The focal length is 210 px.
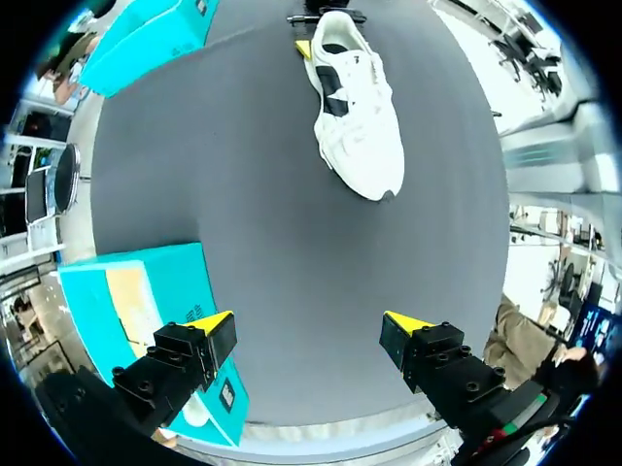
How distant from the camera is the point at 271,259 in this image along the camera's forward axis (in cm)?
29.9

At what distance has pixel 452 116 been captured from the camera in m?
0.281

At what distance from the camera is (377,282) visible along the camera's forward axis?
0.313 metres

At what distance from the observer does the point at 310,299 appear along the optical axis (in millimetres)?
310

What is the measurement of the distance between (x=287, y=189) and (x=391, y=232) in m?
0.171

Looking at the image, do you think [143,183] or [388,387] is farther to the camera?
[388,387]

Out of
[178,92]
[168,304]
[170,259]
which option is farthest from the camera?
[178,92]

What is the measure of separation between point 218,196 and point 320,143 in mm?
169

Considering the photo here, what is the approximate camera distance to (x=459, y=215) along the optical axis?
1.008 feet

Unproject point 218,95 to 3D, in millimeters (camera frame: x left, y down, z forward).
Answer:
(153, -238, 258)

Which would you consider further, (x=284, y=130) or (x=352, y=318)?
(x=352, y=318)

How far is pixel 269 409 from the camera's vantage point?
0.344m

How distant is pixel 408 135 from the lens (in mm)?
284

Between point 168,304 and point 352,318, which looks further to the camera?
point 352,318

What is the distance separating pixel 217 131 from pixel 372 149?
233 millimetres

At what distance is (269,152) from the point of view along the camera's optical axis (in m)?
0.278

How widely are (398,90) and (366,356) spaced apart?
1.630 feet

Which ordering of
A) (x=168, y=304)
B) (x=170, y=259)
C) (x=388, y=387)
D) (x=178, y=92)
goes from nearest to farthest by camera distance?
1. (x=168, y=304)
2. (x=170, y=259)
3. (x=178, y=92)
4. (x=388, y=387)

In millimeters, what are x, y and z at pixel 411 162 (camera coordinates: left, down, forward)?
(-167, -123, 290)

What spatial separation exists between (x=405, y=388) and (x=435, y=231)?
1.264 ft

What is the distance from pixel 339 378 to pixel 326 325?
140mm

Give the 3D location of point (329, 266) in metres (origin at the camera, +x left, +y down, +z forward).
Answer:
(-0.031, 0.043, 0.305)

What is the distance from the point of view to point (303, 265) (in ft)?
0.993
